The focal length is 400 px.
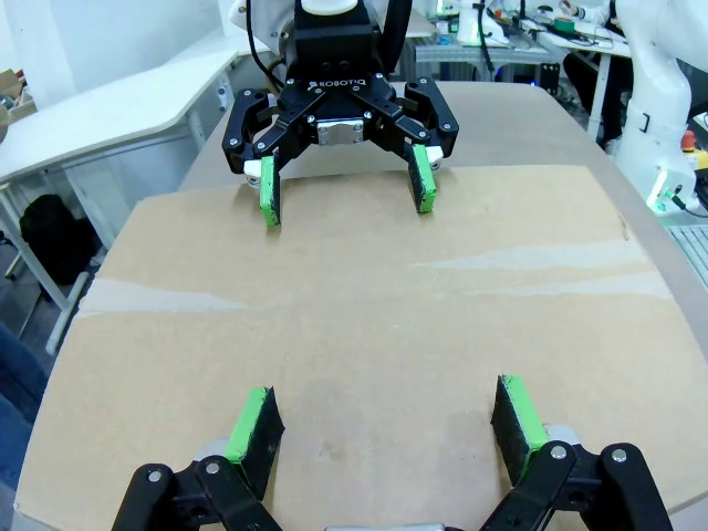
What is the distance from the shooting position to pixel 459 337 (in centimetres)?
17.3

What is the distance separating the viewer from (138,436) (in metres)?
0.139

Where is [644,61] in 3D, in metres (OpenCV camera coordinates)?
(0.457, -0.330, 0.447)

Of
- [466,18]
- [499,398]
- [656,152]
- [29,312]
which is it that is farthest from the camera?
[29,312]

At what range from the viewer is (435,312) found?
0.607 feet

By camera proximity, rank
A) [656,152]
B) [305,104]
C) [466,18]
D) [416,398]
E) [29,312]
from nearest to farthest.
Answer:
[416,398], [305,104], [656,152], [466,18], [29,312]

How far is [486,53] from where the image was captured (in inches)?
50.29

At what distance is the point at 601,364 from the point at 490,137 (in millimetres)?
432

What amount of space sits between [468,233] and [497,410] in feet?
0.386

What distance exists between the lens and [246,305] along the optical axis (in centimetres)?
18.8

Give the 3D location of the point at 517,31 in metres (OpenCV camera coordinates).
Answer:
(0.742, -1.090, 1.489)

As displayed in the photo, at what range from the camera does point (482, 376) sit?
0.509 ft

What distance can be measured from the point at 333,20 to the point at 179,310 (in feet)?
0.658

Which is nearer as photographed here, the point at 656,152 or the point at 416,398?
the point at 416,398

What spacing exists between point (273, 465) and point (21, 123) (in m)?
1.620

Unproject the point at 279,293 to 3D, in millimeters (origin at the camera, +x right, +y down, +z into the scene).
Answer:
(-36, 11, 192)

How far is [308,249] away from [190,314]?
0.074 metres

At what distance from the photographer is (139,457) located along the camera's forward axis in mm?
132

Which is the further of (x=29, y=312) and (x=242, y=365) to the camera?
(x=29, y=312)

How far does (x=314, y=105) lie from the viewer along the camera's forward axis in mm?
247

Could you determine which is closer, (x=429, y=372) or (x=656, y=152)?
(x=429, y=372)

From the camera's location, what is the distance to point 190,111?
79.9 cm

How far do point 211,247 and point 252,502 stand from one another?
0.171 m
